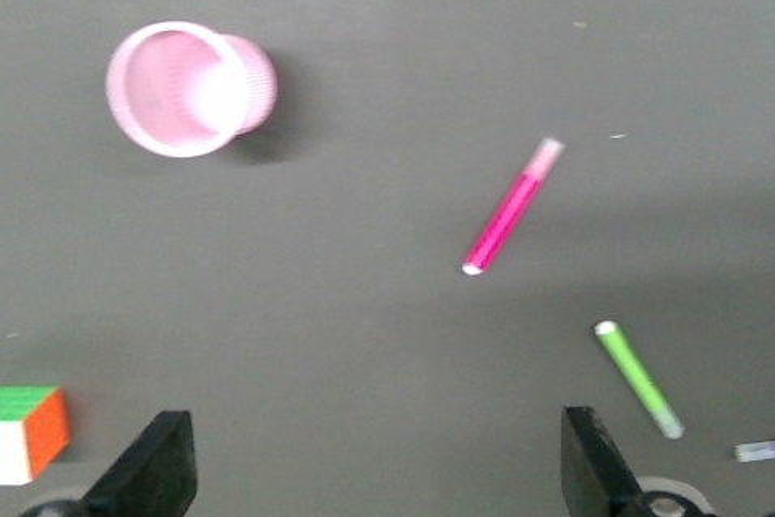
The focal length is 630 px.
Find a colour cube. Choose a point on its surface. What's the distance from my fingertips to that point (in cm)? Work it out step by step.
Where the fingertips would meet: at (380, 450), depth ≈ 16.4 cm
Colour cube: at (7, 433), depth ≈ 52.3 cm
Forward = object depth − fingertip depth = 52.3 − 16.4 = 35.9 cm
Right of the fingertips ≈ -33.7 cm
Down from the fingertips ≈ 12.3 cm
Straight-line distance = √(forward² + right² + down²) = √(35.9² + (-33.7)² + 12.3²) = 50.8 cm
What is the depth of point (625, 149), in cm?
52.7
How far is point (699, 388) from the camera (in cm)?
57.7
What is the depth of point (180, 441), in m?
0.144
